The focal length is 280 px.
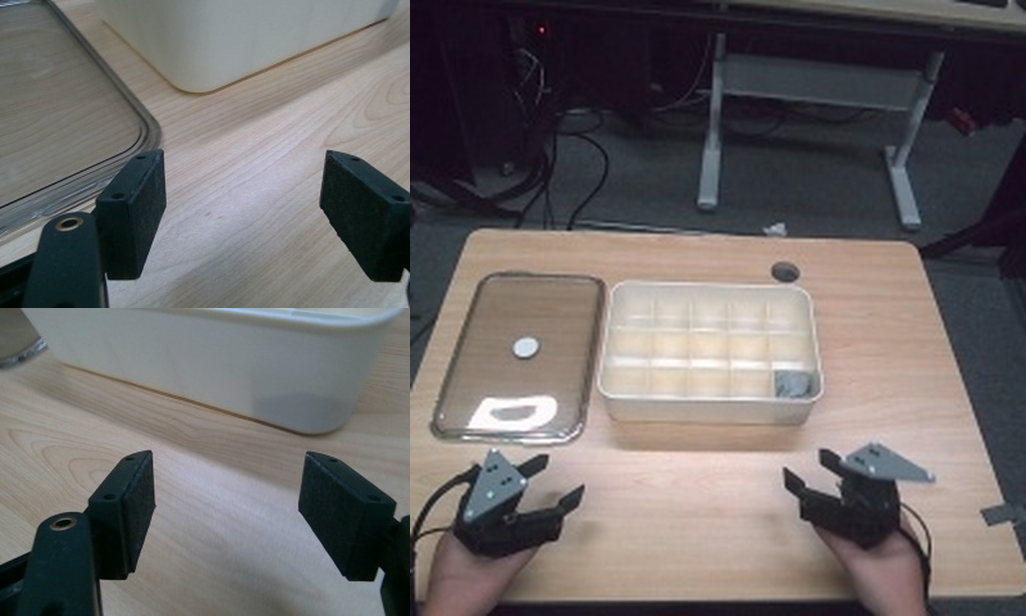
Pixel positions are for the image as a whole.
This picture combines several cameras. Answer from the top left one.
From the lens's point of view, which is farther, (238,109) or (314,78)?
(314,78)

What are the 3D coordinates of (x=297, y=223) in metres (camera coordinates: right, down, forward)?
(0.047, 0.035, 0.137)

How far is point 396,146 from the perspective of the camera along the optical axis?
0.562 feet

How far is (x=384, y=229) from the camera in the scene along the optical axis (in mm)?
66

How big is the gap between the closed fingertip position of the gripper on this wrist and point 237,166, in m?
0.050

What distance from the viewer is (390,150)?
0.555 feet

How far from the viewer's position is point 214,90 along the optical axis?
21.2cm

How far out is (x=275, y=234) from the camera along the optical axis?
0.134 metres

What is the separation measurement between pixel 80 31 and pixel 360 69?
258 mm

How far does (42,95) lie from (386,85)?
0.867ft

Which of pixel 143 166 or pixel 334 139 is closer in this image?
pixel 143 166

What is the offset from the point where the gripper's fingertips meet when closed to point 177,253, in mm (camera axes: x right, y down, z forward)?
(-28, 38, 16)

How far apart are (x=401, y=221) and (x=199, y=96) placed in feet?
0.531

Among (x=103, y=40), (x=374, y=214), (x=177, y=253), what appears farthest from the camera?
(x=103, y=40)

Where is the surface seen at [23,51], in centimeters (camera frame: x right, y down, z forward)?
(-15.7, -8.8, 24.7)

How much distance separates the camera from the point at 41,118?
7.45 inches

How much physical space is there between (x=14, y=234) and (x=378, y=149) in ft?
0.678

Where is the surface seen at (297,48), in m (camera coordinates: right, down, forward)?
(0.079, -0.089, 0.231)

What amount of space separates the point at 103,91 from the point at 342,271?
0.623ft

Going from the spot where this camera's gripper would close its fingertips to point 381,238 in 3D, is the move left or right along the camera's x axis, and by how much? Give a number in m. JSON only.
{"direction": "right", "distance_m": 0.029}

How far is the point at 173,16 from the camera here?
0.545 ft

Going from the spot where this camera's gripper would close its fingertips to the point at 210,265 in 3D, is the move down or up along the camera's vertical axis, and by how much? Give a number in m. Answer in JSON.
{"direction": "down", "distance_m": 0.042}

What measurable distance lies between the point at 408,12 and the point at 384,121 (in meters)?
0.223

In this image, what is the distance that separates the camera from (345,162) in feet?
0.281

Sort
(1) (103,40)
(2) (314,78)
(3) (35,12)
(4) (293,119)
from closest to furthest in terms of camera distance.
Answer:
1. (4) (293,119)
2. (2) (314,78)
3. (1) (103,40)
4. (3) (35,12)

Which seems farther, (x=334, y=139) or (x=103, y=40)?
(x=103, y=40)

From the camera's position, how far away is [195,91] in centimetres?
20.3
